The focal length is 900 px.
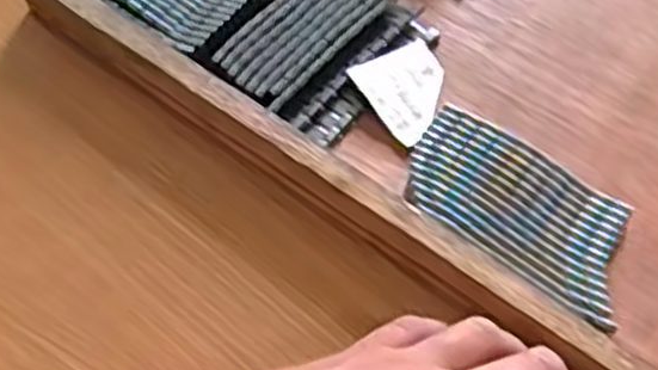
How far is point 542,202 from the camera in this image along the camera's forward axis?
0.334 metres

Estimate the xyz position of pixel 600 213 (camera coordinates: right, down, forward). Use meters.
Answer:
(0.100, 0.010, 0.329)

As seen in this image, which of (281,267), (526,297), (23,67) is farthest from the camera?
(23,67)

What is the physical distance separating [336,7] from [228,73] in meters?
0.056

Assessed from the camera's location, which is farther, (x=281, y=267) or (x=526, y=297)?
(x=281, y=267)

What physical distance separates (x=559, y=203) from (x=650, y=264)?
4.3cm

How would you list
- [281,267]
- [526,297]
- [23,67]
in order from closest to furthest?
[526,297], [281,267], [23,67]

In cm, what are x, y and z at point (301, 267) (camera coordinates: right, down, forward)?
(-1.1, 3.2, 35.0)

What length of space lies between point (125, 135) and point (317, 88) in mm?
80

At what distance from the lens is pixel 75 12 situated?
0.369 m

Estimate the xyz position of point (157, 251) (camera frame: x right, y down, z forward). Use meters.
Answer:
(-0.067, 0.026, 0.350)

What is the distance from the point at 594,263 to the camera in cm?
32.0

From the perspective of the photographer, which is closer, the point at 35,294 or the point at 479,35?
the point at 35,294

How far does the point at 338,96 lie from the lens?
369 millimetres

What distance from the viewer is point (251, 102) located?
0.350m

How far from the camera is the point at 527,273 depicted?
0.320m

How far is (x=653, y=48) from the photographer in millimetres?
387

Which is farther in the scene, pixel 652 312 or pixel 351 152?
pixel 351 152

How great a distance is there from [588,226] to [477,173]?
0.147 ft

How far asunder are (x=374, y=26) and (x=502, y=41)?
0.186 ft

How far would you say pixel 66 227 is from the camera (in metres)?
0.355

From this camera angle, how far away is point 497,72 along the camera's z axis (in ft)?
1.250

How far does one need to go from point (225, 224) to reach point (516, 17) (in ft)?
0.520
